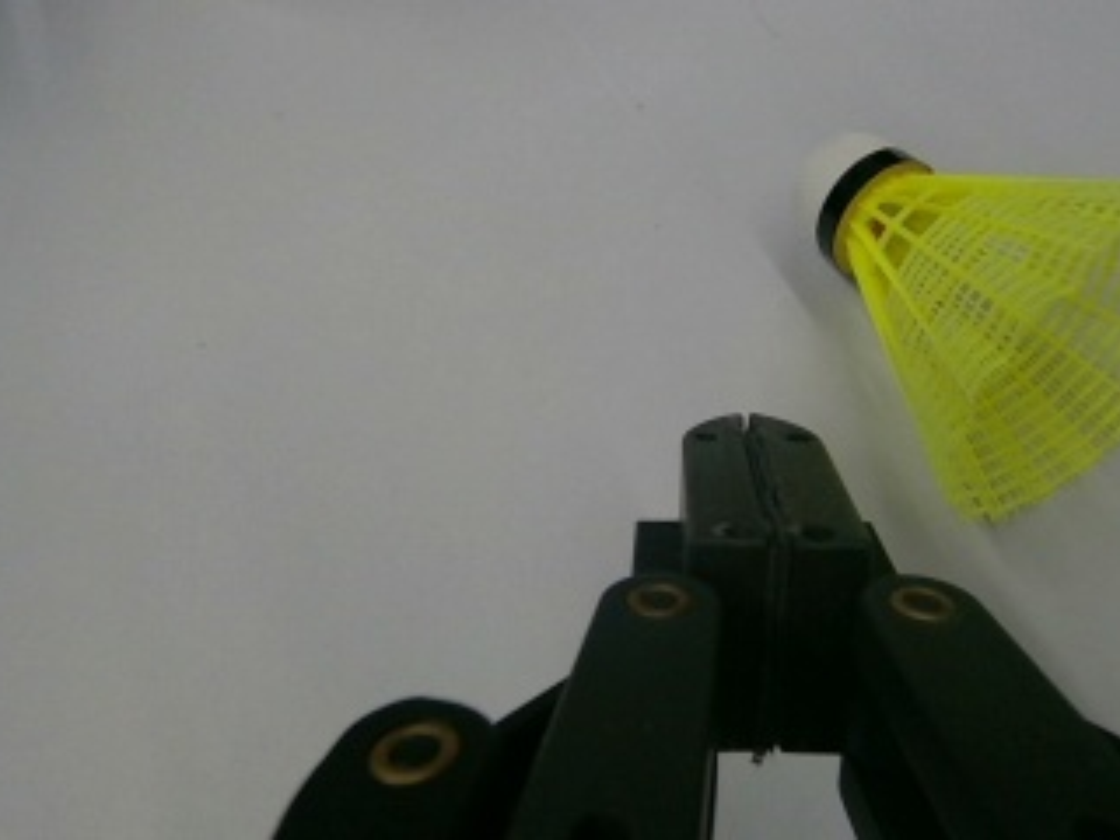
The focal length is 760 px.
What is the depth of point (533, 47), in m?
0.215
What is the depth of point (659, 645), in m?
0.064
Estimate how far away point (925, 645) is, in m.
0.063
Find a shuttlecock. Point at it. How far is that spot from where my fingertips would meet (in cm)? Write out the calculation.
Where the fingertips would meet: pixel (727, 464), depth ≈ 11.2 cm
Shuttlecock: pixel (1023, 316), depth ≈ 10.9 cm
Forward = object depth - fingertip depth = 10.9 - 11.2 = -0.3 cm
Right of the fingertips ≈ 4.2 cm
Down from the fingertips ≈ -2.1 cm
Distance = √(forward² + right² + down²) = √((-0.3)² + 4.2² + (-2.1)²) = 4.7 cm
